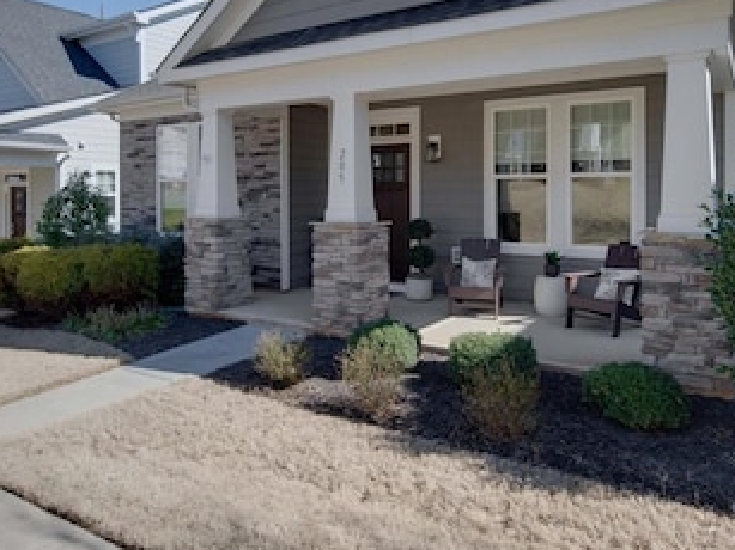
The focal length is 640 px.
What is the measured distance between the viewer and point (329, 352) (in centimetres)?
720

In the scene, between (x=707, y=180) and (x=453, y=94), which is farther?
(x=453, y=94)

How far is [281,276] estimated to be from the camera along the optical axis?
1101 cm

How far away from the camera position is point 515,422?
196 inches

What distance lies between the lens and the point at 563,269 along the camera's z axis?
8977 mm

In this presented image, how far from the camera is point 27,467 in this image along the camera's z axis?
478 centimetres

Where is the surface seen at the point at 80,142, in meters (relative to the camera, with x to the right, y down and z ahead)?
(-7.79, -3.68, 17.08)

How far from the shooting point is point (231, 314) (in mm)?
9098

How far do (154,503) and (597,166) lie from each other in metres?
7.00

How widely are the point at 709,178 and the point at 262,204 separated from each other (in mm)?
7427

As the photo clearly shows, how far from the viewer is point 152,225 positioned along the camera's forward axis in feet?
41.1

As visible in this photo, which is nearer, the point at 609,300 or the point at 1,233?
the point at 609,300

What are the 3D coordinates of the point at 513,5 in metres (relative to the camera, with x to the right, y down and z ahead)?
(1.45, -2.68, 6.05)

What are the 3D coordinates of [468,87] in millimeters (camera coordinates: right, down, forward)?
(1195, -2257, 7375)

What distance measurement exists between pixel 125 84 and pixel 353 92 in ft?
46.5

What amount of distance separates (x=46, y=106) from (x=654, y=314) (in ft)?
51.5

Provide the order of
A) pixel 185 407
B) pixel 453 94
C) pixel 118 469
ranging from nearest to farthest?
1. pixel 118 469
2. pixel 185 407
3. pixel 453 94

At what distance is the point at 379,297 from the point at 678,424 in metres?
3.61

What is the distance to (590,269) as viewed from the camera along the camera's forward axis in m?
8.83

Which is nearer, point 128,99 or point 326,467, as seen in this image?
point 326,467

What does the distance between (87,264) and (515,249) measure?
634cm

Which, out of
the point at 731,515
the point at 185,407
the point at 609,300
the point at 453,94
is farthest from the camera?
the point at 453,94

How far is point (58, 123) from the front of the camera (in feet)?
54.6
